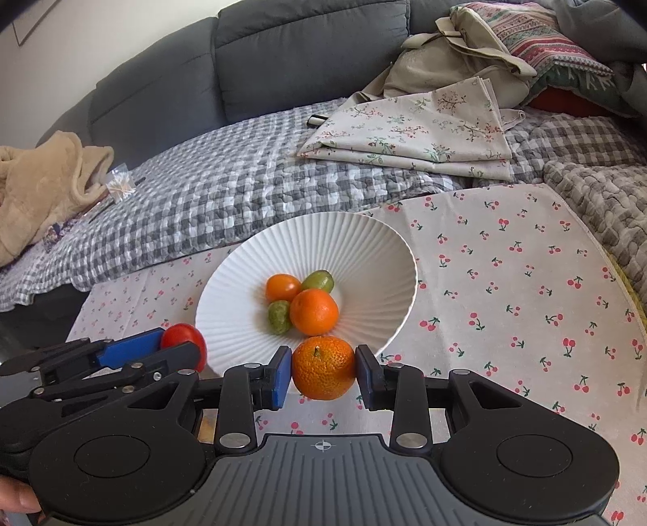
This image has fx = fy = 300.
<question>Q: distance between the spot at pixel (364, 32) and the spot at pixel (447, 128)?
1: 83.9 inches
2: 8.5 inches
3: 18.2 inches
4: 39.1 inches</question>
<answer>3: 18.2 inches</answer>
<question>Next: the spot at pixel (364, 32) or the spot at pixel (521, 130), which is closer to the camera?
1: the spot at pixel (364, 32)
2: the spot at pixel (521, 130)</question>
<answer>2: the spot at pixel (521, 130)</answer>
<question>distance from camera to the spot at pixel (237, 279)?
1: 53.9 inches
2: 6.2 inches
3: 26.3 inches
4: 12.8 inches</question>
<answer>4: 12.8 inches</answer>
<question>Can you tell how far the spot at pixel (273, 37) is from the camera?
1: 12.4 inches
2: 6.1 inches
3: 3.0 inches
4: 25.3 inches</question>
<answer>4: 25.3 inches</answer>
